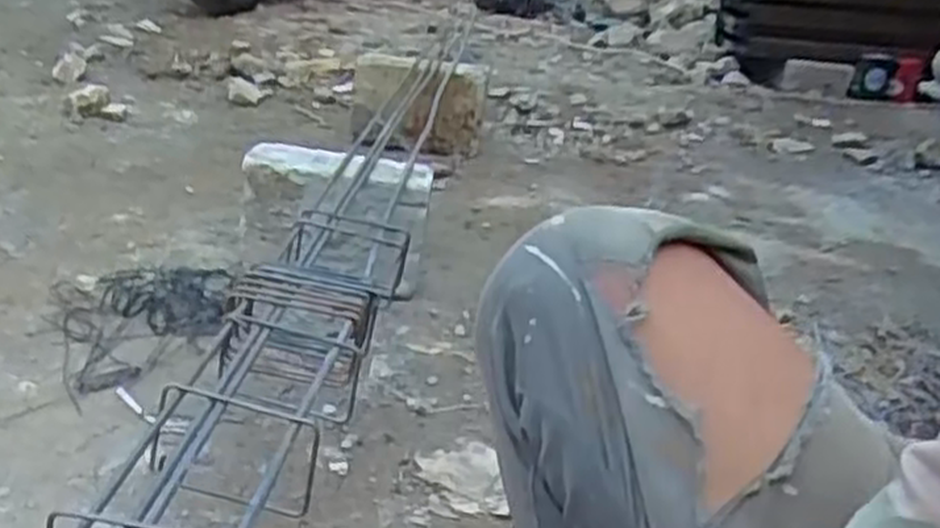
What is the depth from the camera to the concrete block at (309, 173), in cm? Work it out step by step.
Edge pixels: (241, 169), (429, 199)
Physical span across the view ~ 29.8 cm
Span in pixels = sqrt((429 - 241)**2 + (199 - 169)**2) = 190 px
Focal length ~ 950 px
Distance from the camera = focal length * physical span / span in pixels = 950 * 29.8 / 190 = 149.0 cm
